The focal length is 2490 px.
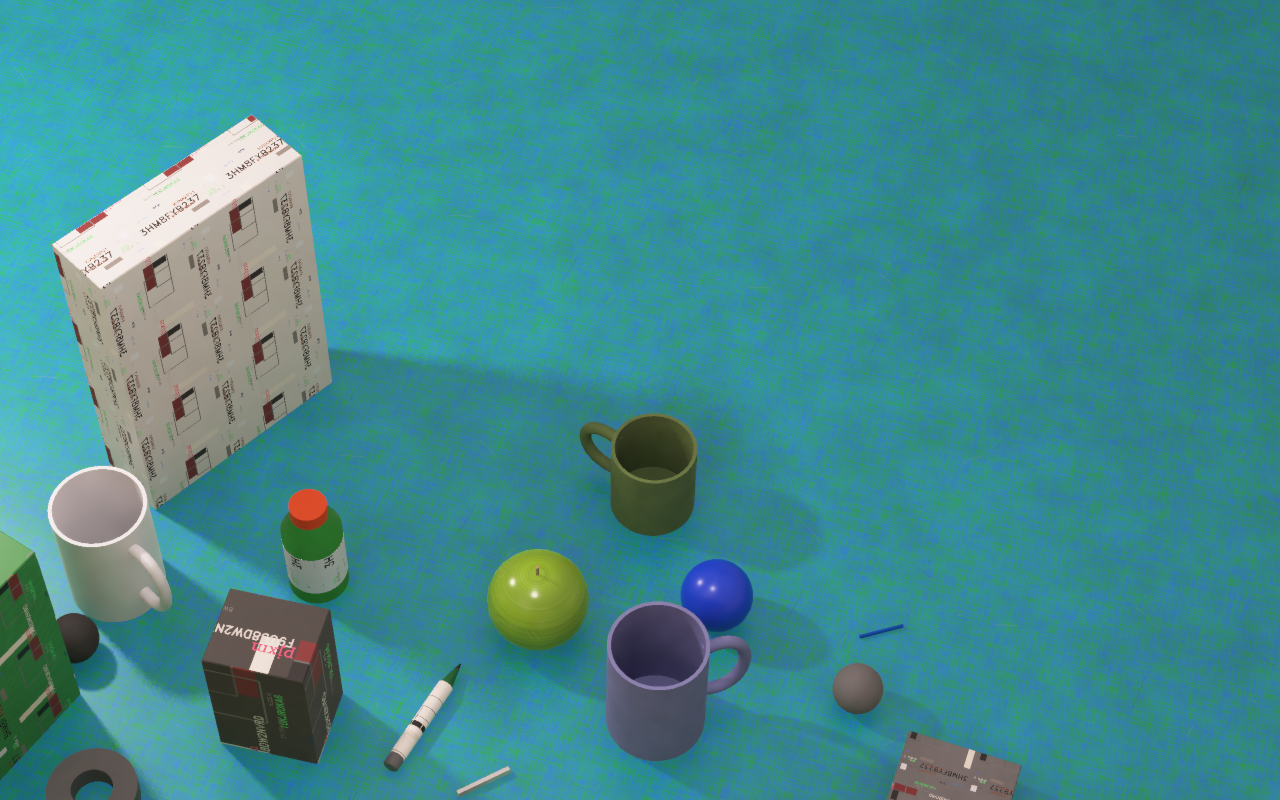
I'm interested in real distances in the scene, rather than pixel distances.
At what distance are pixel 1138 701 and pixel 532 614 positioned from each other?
0.485 metres

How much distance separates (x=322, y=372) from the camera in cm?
213.0

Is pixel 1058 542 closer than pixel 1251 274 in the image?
Yes

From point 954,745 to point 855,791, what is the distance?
0.084 m

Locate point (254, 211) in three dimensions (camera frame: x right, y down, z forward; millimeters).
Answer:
(-297, -145, 1919)

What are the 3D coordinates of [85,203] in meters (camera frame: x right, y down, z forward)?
(-0.504, -0.179, 2.269)

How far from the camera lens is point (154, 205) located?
6.190 feet

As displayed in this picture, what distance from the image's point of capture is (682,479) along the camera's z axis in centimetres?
201.2

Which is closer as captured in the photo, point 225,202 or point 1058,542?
point 225,202

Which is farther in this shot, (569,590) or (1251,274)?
(1251,274)

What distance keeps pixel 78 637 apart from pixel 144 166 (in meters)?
0.529

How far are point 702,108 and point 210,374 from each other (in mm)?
590

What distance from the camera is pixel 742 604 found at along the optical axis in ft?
6.473

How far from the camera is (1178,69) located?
7.857 ft

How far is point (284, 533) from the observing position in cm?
196.4

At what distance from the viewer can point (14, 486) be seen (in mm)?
2081

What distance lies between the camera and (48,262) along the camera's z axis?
2.227 m
